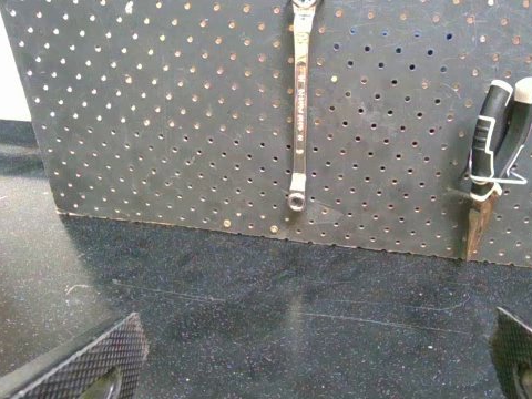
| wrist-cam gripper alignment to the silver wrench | 0.02 m to the left; 0.07 m up |
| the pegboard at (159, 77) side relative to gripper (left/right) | left |
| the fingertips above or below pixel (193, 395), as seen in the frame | above |
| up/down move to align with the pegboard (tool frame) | 0.03 m up |
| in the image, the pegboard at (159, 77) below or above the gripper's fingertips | above |
